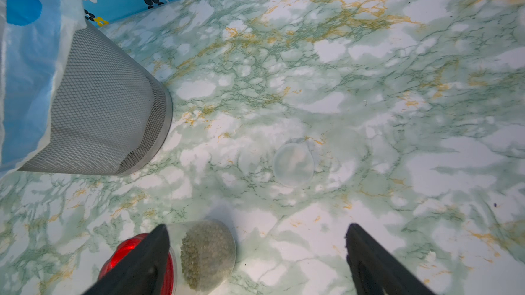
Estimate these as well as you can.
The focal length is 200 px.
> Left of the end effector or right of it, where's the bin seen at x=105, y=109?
It's left for the bin seen at x=105, y=109.
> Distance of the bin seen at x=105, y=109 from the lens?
The camera is 25.7 centimeters from the bin seen at x=105, y=109.
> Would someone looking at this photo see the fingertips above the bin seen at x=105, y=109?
No.
